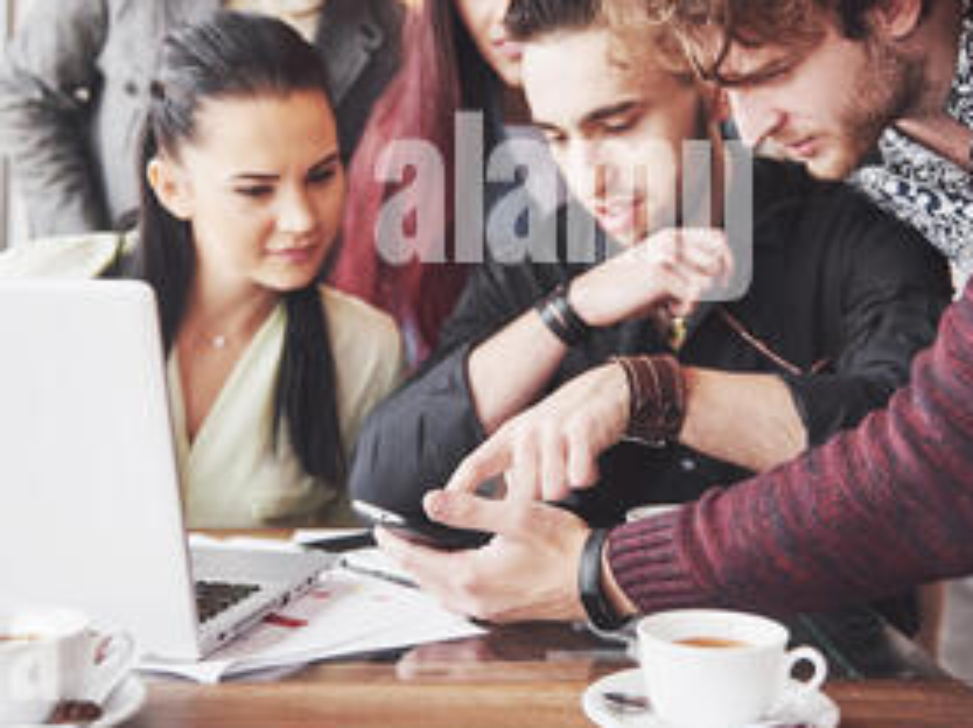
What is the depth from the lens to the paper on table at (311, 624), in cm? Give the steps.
Edges: (141, 667), (453, 614)
Physical size parallel to the image plane ≈ 29.8 cm
Apparent size = √((453 - 141)² + (667 - 614)²) = 316 px
Focal length ≈ 1300 px
Distance from the camera = focal length · physical size / apparent size = 1300 · 29.8 / 316 = 122.6 cm
